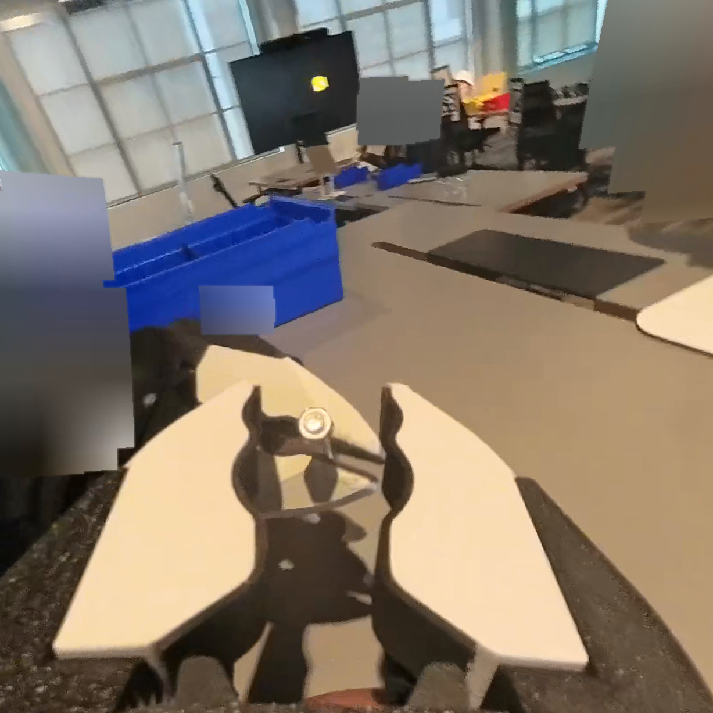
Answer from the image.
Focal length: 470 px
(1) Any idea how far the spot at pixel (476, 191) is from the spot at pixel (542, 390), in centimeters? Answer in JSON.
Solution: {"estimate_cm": 273.6}
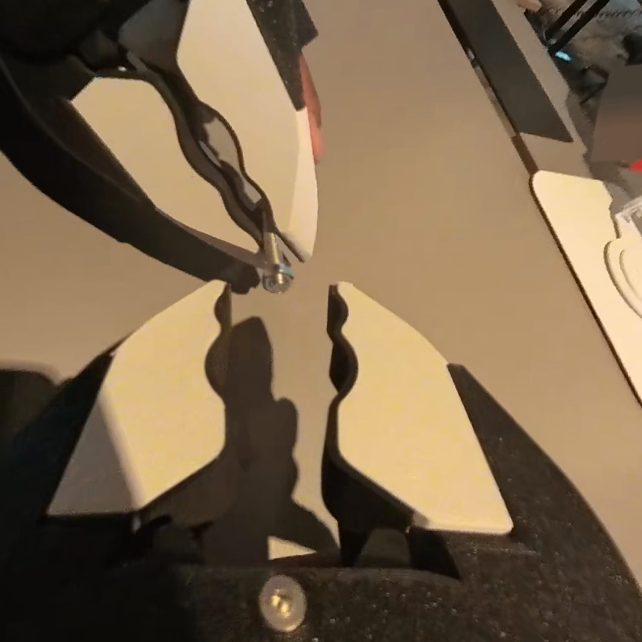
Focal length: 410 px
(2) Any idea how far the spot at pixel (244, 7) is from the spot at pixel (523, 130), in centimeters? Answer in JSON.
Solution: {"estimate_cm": 38.0}
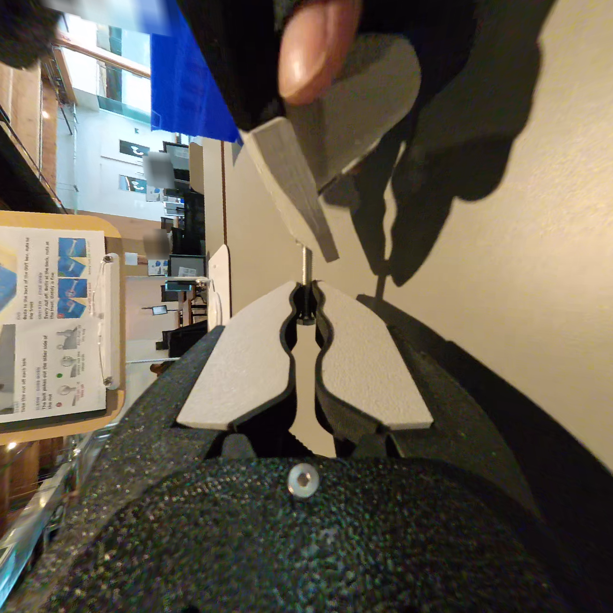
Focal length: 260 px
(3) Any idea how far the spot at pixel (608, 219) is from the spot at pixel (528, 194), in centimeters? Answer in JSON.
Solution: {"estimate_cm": 2.2}
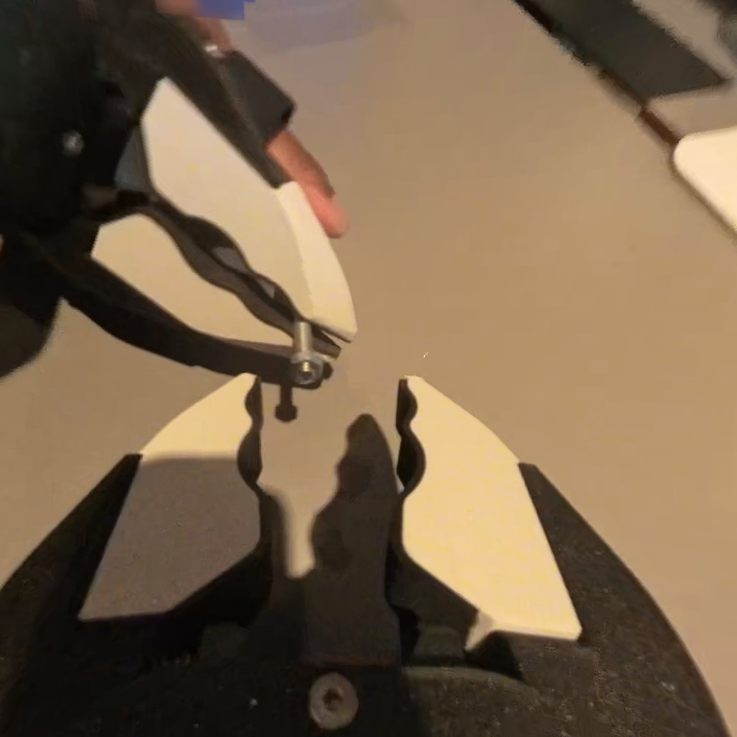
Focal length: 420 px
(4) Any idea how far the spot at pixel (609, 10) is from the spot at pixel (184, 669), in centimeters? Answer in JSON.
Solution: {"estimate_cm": 57.4}
